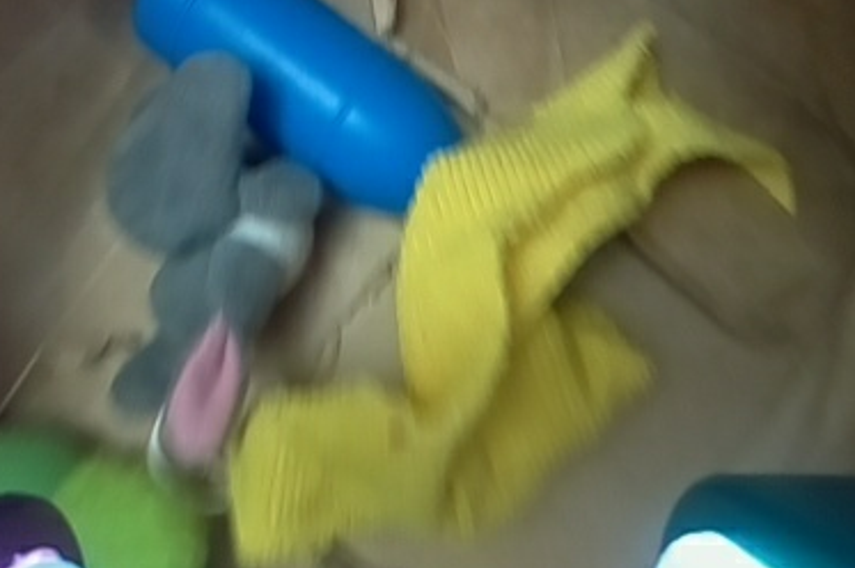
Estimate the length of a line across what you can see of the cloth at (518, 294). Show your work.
True size ≈ 12.9 cm
Edge pixels: (256, 567), (694, 113)
Size in the image = sqrt((694 - 256)^2 + (567 - 113)^2) = 631 px
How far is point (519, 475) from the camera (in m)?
0.15
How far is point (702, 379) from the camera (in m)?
0.18
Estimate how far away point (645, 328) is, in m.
0.18
